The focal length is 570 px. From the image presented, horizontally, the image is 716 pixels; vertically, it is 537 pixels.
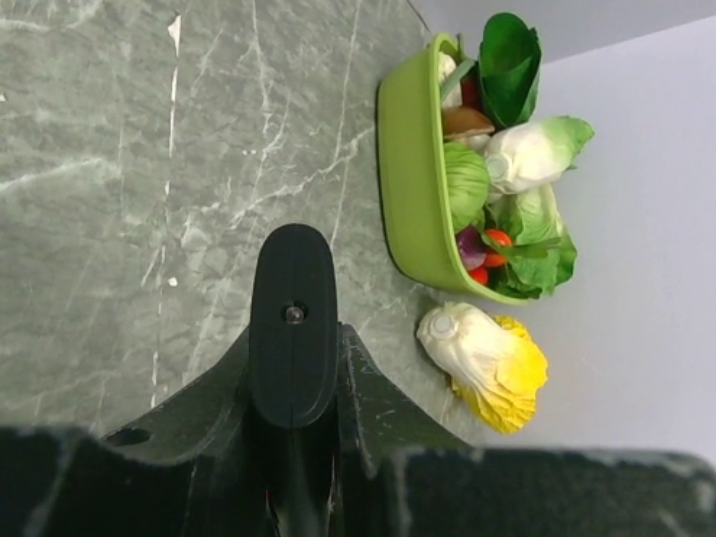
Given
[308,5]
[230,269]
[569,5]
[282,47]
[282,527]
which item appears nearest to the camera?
[282,527]

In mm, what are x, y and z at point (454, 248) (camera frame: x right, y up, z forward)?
(90, 19, 533)

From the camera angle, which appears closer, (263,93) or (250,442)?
(250,442)

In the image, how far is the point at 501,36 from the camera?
2.115 feet

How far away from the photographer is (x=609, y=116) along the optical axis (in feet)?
2.793

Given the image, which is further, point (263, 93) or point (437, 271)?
point (437, 271)

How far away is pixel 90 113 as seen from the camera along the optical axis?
0.954 feet

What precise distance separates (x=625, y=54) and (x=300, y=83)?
609 mm

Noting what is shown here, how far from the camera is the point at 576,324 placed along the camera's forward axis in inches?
31.95

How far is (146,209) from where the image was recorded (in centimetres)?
31.7

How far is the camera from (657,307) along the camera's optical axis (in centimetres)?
76.7

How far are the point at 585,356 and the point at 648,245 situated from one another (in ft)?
0.574

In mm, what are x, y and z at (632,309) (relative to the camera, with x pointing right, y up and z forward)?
(371, -55, 780)

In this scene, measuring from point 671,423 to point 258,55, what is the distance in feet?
2.190

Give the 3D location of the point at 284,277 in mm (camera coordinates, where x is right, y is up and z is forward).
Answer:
(-13, -2, 100)

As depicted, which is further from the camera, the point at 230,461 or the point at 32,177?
the point at 32,177

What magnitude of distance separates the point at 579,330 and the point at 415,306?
301 mm

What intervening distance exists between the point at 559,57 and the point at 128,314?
2.735ft

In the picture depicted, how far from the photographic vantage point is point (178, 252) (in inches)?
13.17

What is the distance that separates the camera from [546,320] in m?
0.832

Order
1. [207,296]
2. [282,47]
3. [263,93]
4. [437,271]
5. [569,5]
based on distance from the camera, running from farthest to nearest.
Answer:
[569,5]
[437,271]
[282,47]
[263,93]
[207,296]

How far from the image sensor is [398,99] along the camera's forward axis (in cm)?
58.6

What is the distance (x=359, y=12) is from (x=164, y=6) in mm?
311
